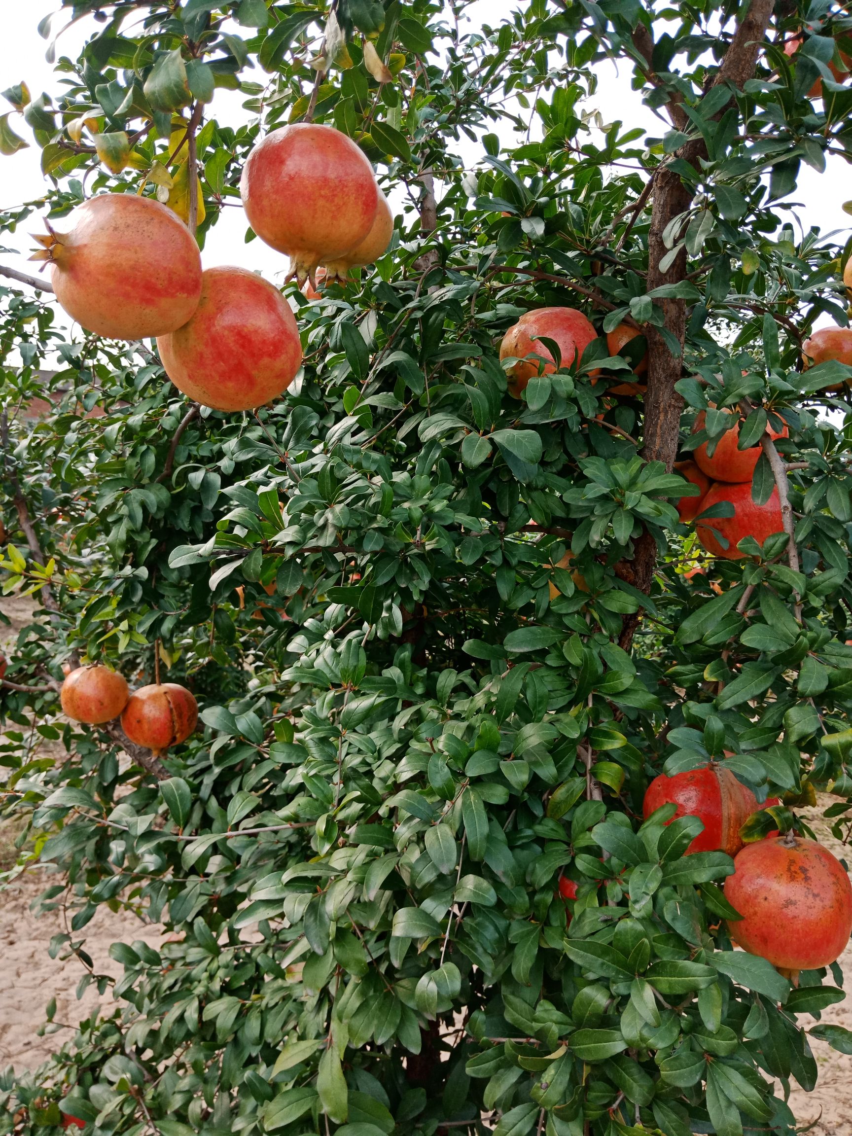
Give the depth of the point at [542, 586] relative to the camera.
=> Looks like 81.8 cm.
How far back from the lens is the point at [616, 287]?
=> 85.9 cm or so.
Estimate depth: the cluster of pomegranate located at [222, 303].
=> 59.8 cm, roughly.
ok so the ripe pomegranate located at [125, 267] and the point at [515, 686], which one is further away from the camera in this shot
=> Probably the point at [515, 686].
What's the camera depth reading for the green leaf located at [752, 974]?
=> Depth: 60.9 cm.
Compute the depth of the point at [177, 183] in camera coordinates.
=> It's about 61.1 cm away.
